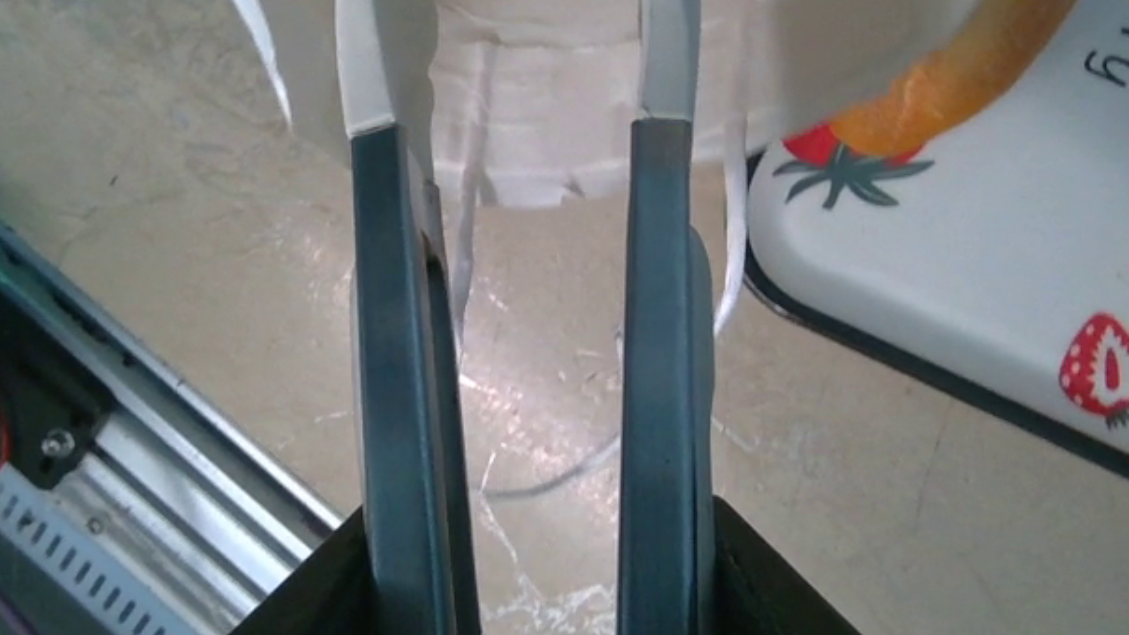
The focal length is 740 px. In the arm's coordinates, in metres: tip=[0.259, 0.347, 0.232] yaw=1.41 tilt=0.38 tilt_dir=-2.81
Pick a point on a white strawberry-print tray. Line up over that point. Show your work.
White strawberry-print tray: pixel (972, 253)
Spot straight below the gripper: (643, 284)
Error right in the image ~ 0.125 m
Error up in the image ~ 0.014 m
Image right, in the arm's axes = (cos(yaw), sin(yaw)) = (cos(1.41), sin(1.41)) = (0.160, 0.987)
Image up, in the arm's axes = (-sin(yaw), cos(yaw)) = (-0.987, 0.160)
Move = error right * image right + error up * image up = 0.125 * (0.160, 0.987) + 0.014 * (-0.987, 0.160) = (0.006, 0.126) m
Goal = tip + move = (0.259, 0.347) + (0.006, 0.126) = (0.265, 0.473) m
Distance to move = sqrt(0.006**2 + 0.126**2) = 0.126 m
Lined up to begin with (within 0.02 m)? 0.126 >= 0.02, so no
